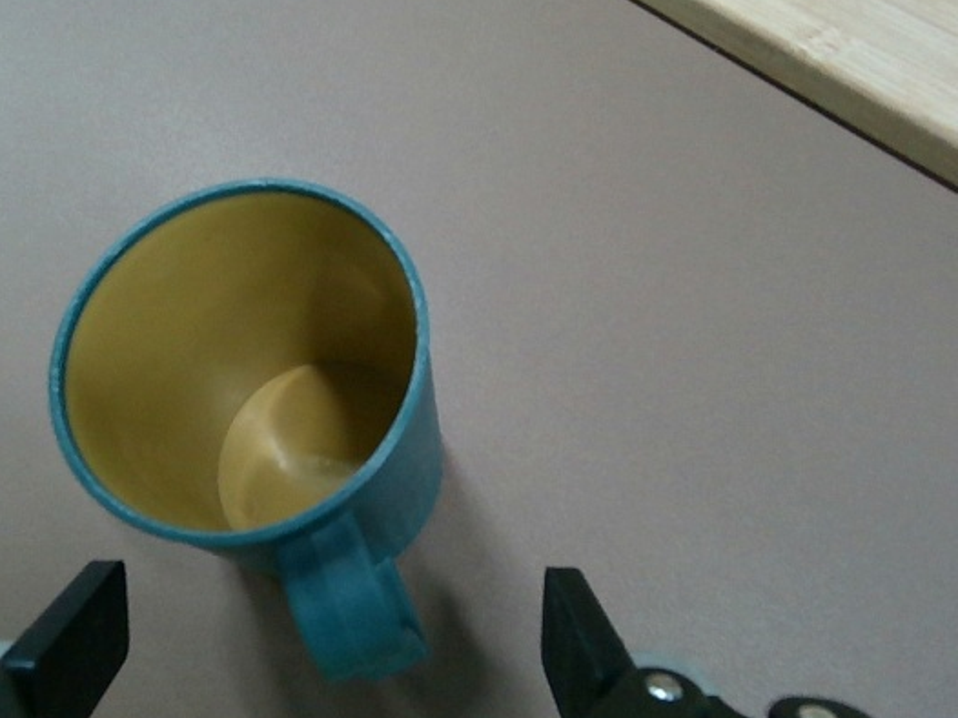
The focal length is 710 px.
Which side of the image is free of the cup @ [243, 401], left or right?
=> Right.
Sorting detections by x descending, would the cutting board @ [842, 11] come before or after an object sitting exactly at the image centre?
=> Before.
